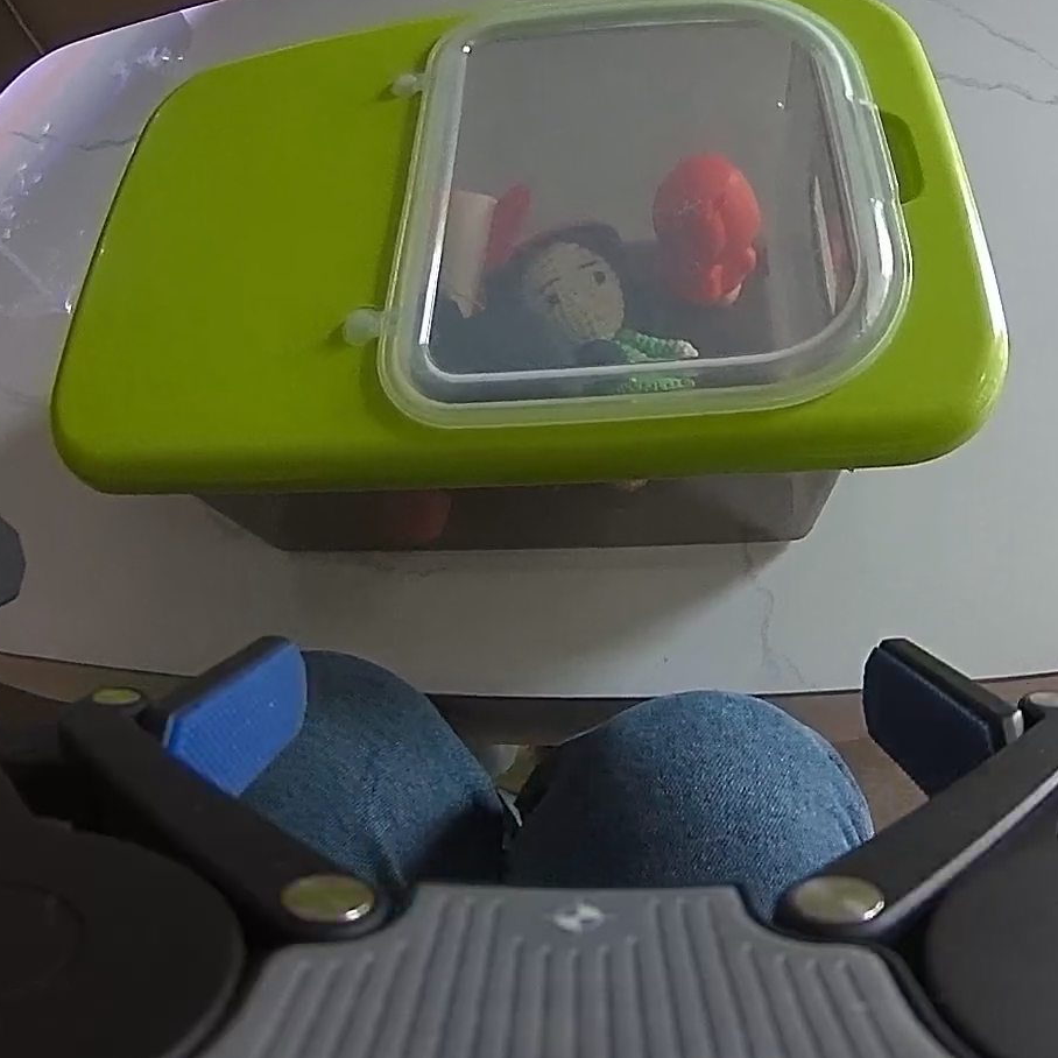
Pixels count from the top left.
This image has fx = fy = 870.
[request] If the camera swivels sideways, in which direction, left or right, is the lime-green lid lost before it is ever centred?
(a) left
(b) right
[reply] b
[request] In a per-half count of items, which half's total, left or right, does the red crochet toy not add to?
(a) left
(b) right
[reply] a
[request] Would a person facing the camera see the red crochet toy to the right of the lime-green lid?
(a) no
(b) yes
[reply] a
